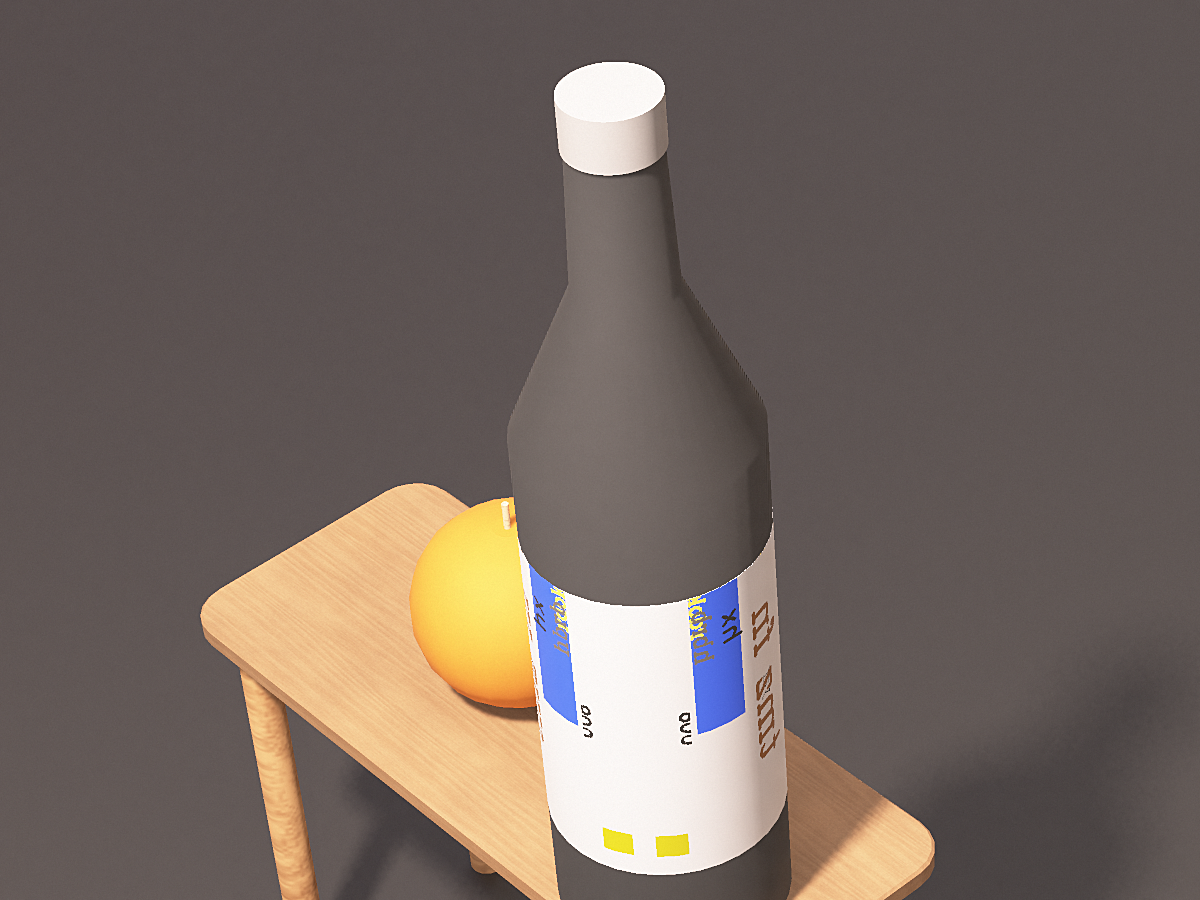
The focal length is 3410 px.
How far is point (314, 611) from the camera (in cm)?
122.0
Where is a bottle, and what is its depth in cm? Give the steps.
Pixel: (647, 542)
Edge pixels: (513, 491), (770, 476)
Apparent span = √((770 − 513)² + (491 − 476)²) = 257 px
Physical span ≈ 7.5 cm
Distance from the camera = focal length × physical span ÷ apparent span = 3410 × 7.5 ÷ 257 = 99.5 cm
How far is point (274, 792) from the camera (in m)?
1.255
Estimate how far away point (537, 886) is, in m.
1.105
